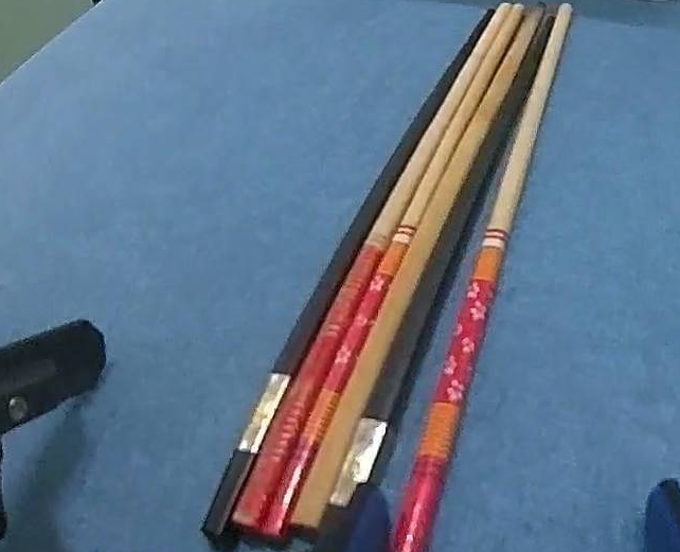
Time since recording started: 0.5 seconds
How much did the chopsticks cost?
The photo can't show that.

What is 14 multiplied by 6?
14 multiplied by 6 is 84.

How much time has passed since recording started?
0.5 seconds have passed since recording started.

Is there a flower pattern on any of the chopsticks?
Yes, some of them have small pale flowers on a red or pink background.

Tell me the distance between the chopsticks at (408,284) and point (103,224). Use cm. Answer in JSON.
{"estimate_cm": 12.1}

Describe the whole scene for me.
Several chopsticks lie side by side on a blue surface, some black with shiny silvery bands, one plain wooden, and others pale with red decorated ends. A black object reaches in from the left edge, and dark blue tips show near the bottom of the view.

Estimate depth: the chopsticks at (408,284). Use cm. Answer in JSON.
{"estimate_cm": 15.9}

